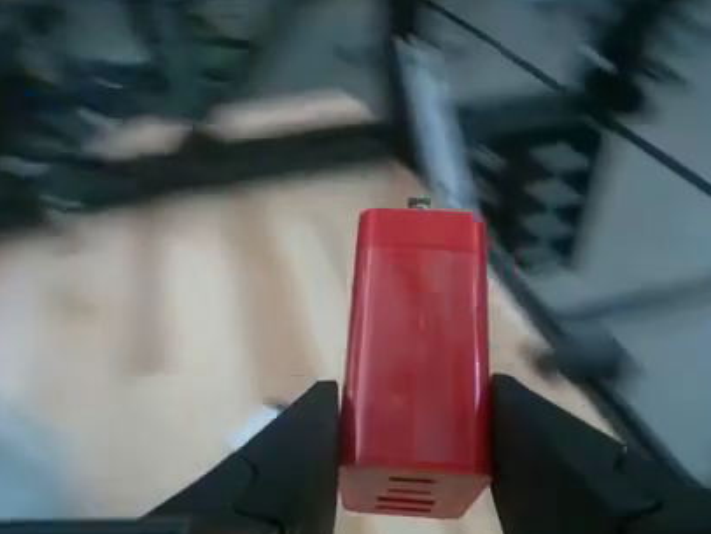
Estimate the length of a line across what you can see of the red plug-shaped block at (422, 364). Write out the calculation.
Physical size ≈ 2.6 cm
Edges: (347, 364), (487, 364)
Size in pixels = 487 - 347 = 140 px
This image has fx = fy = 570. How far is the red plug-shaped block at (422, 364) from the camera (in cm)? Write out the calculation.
Distance from the camera = focal length × physical size / size in pixels = 570 × 2.6 / 140 = 10.6 cm
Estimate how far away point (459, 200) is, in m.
0.483
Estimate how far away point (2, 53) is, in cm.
41.7
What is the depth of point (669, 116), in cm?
267.0
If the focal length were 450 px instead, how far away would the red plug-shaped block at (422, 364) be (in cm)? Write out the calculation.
Distance from the camera = focal length × physical size / size in pixels = 450 × 2.6 / 140 = 8.4 cm
